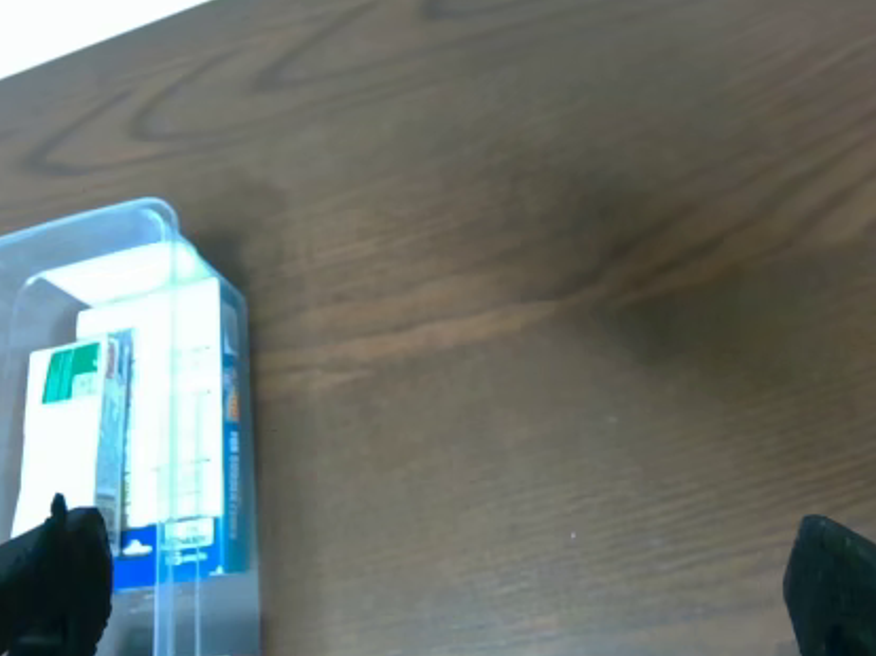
Query: I need the distance between the fingertips and the container seen at 106,257. In metres, please. Roughly is fine.
Result: It measures 0.36m.
